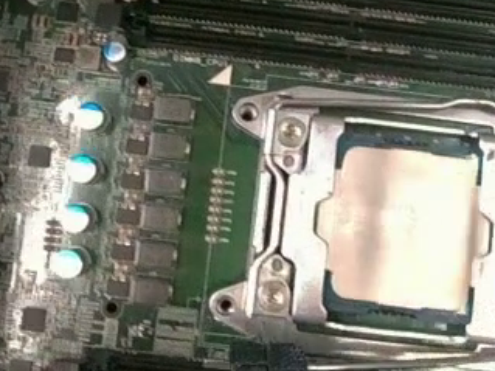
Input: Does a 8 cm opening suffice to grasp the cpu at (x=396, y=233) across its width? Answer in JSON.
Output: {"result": true}
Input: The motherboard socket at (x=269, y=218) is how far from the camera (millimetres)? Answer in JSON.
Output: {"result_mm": 177}
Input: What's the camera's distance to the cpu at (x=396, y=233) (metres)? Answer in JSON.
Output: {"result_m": 0.174}
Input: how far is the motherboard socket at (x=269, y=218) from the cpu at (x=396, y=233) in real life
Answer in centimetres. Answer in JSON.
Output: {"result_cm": 3.6}
